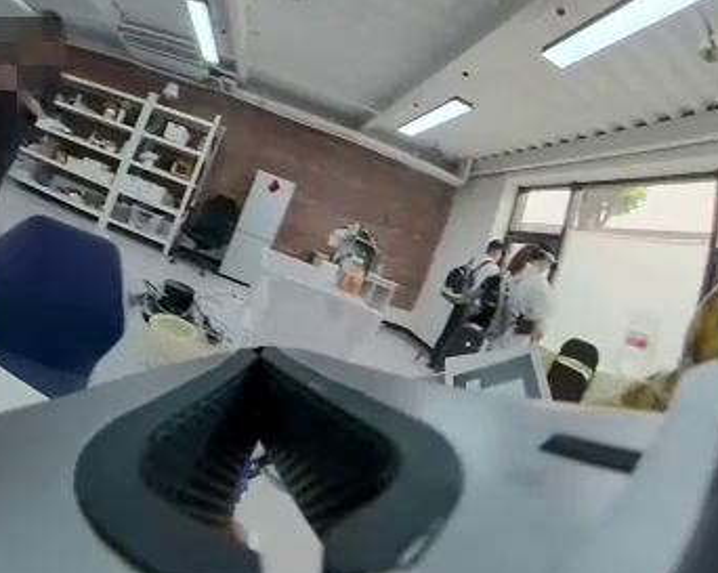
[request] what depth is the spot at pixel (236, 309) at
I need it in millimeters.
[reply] approx. 3023 mm
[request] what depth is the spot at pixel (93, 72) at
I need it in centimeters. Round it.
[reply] approx. 280 cm
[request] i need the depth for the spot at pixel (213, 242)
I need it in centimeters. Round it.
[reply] approx. 381 cm
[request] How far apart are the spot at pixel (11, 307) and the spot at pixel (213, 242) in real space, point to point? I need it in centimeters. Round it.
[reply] approx. 352 cm
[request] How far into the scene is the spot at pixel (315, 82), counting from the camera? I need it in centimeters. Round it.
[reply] approx. 359 cm
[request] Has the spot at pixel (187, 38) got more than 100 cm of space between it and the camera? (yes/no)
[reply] yes
